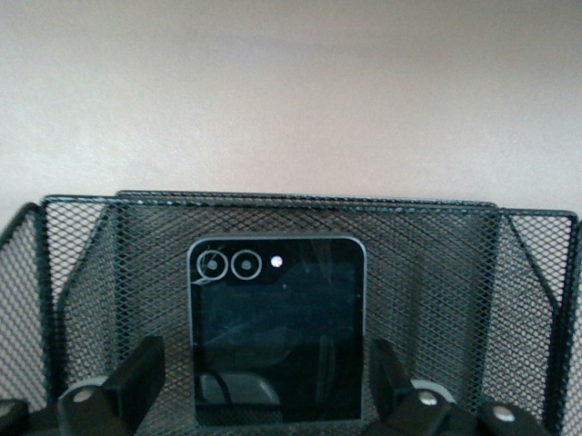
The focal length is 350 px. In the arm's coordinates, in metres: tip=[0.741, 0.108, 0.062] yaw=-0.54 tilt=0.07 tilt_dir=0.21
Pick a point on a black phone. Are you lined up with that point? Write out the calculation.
Black phone: at (277, 300)
Going straight down, the gripper lands at: (270, 347)
Offset right in the picture: about 0.004 m
Offset up in the picture: about 0.028 m
Picture right, in the arm's axes = (cos(yaw), sin(yaw)) = (cos(-0.54), sin(-0.54)) = (0.858, -0.514)
Picture up, in the arm's axes = (-sin(yaw), cos(yaw)) = (0.514, 0.858)
Move = offset right * picture right + offset up * picture up = 0.004 * (0.858, -0.514) + 0.028 * (0.514, 0.858) = (0.018, 0.022) m
Goal = tip + move = (0.741, 0.108) + (0.018, 0.022) = (0.759, 0.130) m
Distance to move = sqrt(0.018^2 + 0.022^2) = 0.028 m
Lined up (within 0.02 m)? 0.028 >= 0.02, so no
